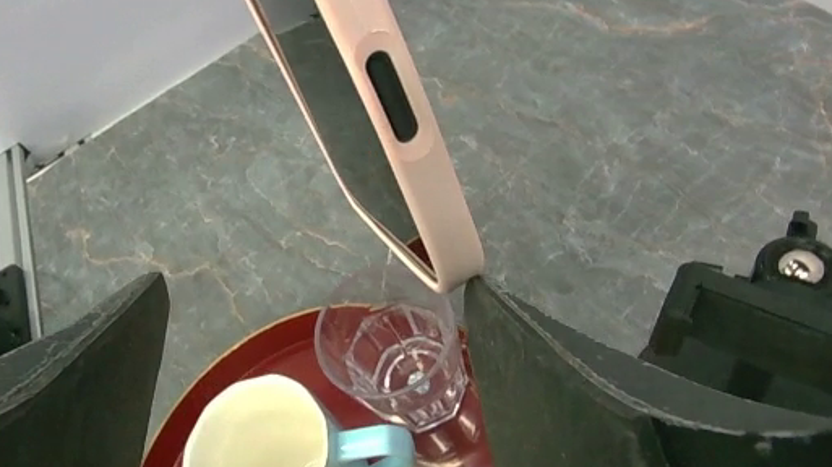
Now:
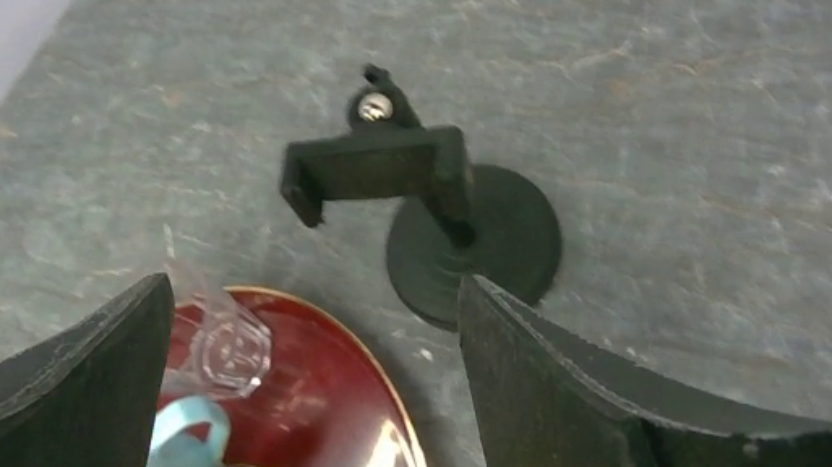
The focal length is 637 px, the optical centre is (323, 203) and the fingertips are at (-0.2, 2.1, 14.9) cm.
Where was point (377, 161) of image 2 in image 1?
[801, 336]
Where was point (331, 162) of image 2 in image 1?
[742, 312]
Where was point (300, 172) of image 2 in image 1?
[695, 302]
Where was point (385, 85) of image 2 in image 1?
[820, 245]
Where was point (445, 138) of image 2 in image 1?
out of view
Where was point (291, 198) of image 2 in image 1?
[675, 324]
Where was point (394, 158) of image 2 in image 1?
[830, 345]
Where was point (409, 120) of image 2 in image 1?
out of view
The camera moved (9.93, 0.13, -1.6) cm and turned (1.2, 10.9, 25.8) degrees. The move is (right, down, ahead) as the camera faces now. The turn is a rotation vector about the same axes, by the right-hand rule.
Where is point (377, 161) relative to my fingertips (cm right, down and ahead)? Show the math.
Same point in image 1: (801, 336)
Lens distortion: small
Without the rotation = (801, 336) rotated by (-1.2, -10.9, -25.8) degrees = (648, 162)
Disparity in x = 648 - 377 = 271 px
Pixels from centre = 648 - 323 = 325 px
Depth = (focal length · move right - pixels from centre · move ahead) / disparity = (637 · 9.93 - 325 · (-1.6)) / 271 = (6325.41 - (-520)) / 271 = 6845.41 / 271 = 25.3 cm
Right of the camera = (x - centre x) · depth / focal length = (377 - 323) · 25.3 / 637 = 2.1 cm
Down from the camera = (y - centre y) · depth / focal length = (161 - 203) · 25.3 / 637 = -1.7 cm
From the fingertips = (right, down, depth) - fingertips = (2.1, -1.7, 25.3) - (-0.2, 2.1, 14.9) = (2.3, -3.8, 10.4) cm
Would closing now pinch that exact spot? no
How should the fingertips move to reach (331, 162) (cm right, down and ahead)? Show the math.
Same point in image 1: (742, 312)
Lens distortion: small
Without the rotation = (742, 312) rotated by (-1.2, -10.9, -25.8) degrees = (597, 164)
Disparity in x = 597 - 331 = 266 px
Pixels from centre = 597 - 323 = 274 px
Depth = (focal length · move right - pixels from centre · move ahead) / disparity = (637 · 9.93 - 274 · (-1.6)) / 266 = (6325.41 - (-438.4)) / 266 = 6763.81 / 266 = 25.4 cm
Right of the camera = (x - centre x) · depth / focal length = (331 - 323) · 25.4 / 637 = 0.3 cm
Down from the camera = (y - centre y) · depth / focal length = (162 - 203) · 25.4 / 637 = -1.6 cm
From the fingertips = (right, down, depth) - fingertips = (0.3, -1.6, 25.4) - (-0.2, 2.1, 14.9) = (0.5, -3.7, 10.5) cm
Would closing now pinch that exact spot? no
